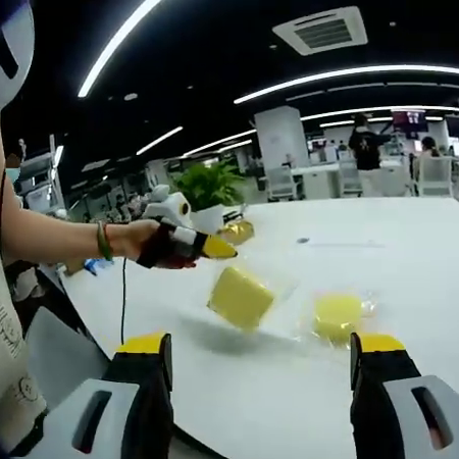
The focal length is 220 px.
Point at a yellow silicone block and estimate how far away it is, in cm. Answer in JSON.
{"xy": [240, 298], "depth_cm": 30.3}
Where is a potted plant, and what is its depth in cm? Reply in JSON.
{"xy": [208, 188], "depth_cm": 84.2}
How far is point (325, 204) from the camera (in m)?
1.073
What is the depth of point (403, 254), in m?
0.461
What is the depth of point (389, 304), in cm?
32.8
